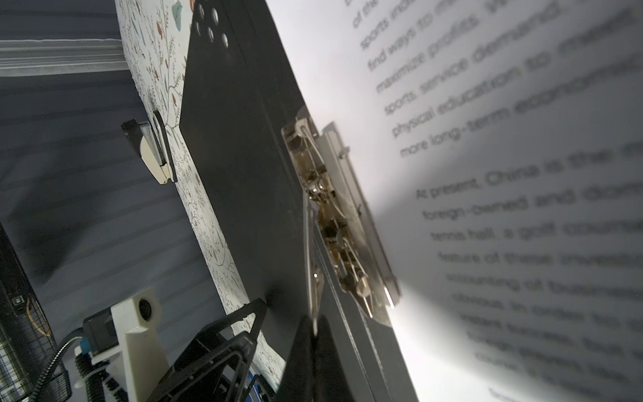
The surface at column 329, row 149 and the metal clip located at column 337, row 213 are 2.6 centimeters apart.
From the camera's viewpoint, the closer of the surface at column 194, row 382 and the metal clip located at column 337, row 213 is the metal clip located at column 337, row 213.
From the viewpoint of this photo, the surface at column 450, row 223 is 7.5 centimeters away.
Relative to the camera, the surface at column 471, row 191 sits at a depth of 6.7 centimeters.
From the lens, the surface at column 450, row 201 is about 7.3 centimeters away.
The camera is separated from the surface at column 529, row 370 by 7.2 centimeters.
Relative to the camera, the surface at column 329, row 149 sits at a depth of 9.5 centimeters.
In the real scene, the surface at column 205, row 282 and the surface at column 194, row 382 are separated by 52.2 centimeters, point to point.
